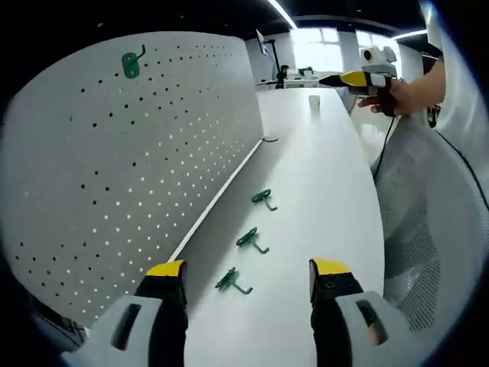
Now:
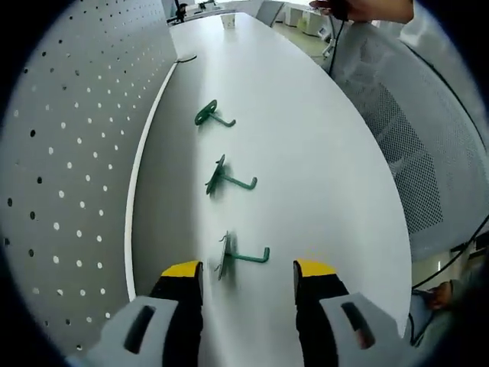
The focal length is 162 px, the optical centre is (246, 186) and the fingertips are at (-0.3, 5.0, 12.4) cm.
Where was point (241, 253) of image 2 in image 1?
[236, 283]
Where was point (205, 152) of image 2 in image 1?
[247, 225]
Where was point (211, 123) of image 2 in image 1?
[262, 204]
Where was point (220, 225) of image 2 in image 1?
[235, 264]
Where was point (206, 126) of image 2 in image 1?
[258, 205]
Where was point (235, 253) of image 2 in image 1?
[233, 281]
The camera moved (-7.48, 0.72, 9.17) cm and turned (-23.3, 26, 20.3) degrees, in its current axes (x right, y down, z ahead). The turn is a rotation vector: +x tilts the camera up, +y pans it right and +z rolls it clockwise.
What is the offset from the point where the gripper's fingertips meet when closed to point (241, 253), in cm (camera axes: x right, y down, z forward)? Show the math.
Same point in image 1: (236, 283)
Lens distortion: too large to triangulate
Depth by eye ≈ 14.1 cm
Right of the camera ≈ -0.5 cm
Down from the camera ≈ 6.2 cm
Offset = (right, down, depth) - fingertips = (-0.5, 6.2, 14.1) - (-0.3, 5.0, 12.4) = (-0.2, 1.2, 1.7) cm
Between the fingers? no
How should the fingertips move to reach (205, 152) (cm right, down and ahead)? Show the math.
Same point in image 1: (247, 225)
Lens distortion: too large to triangulate
Depth by eye ≈ 18.6 cm
Right of the camera ≈ -5.0 cm
Down from the camera ≈ -4.1 cm
Offset = (right, down, depth) - fingertips = (-5.0, -4.1, 18.6) - (-0.3, 5.0, 12.4) = (-4.7, -9.1, 6.2) cm
Between the fingers? no
